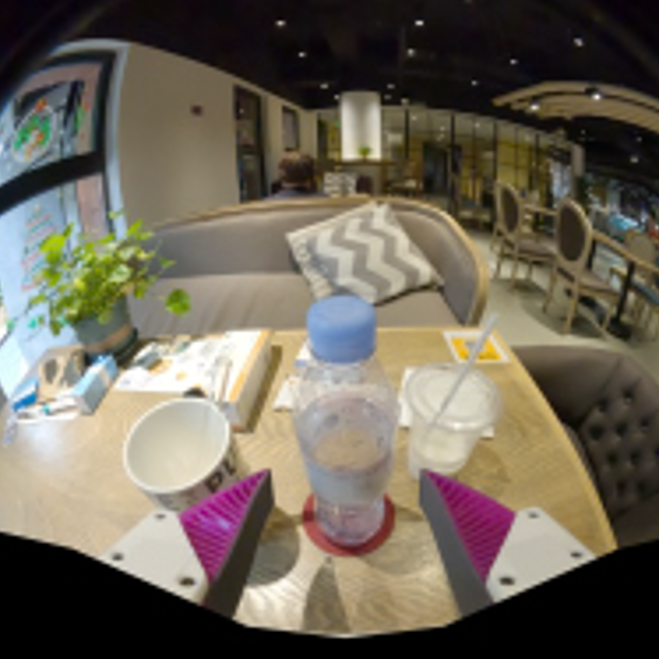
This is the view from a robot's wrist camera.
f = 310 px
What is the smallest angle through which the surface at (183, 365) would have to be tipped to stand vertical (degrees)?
approximately 90 deg
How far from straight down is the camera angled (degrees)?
approximately 59 deg
